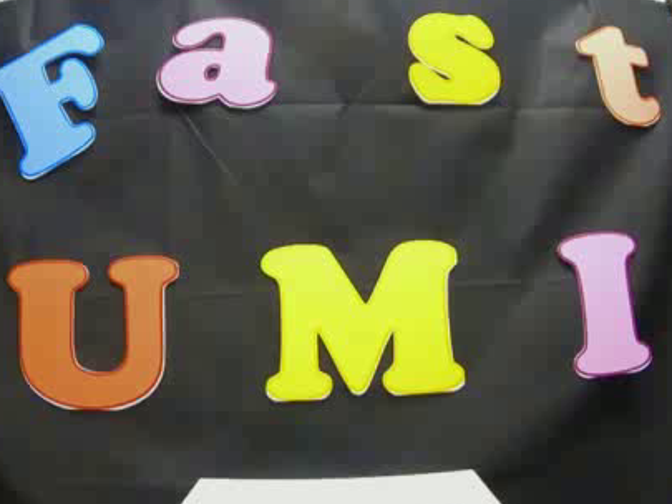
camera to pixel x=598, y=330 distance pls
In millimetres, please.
846 millimetres
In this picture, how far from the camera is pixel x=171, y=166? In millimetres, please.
865 millimetres
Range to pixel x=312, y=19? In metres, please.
0.94 metres
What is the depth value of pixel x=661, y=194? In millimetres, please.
884 millimetres
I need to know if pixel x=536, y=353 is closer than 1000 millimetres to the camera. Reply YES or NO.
YES
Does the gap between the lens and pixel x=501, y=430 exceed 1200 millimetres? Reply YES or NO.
NO
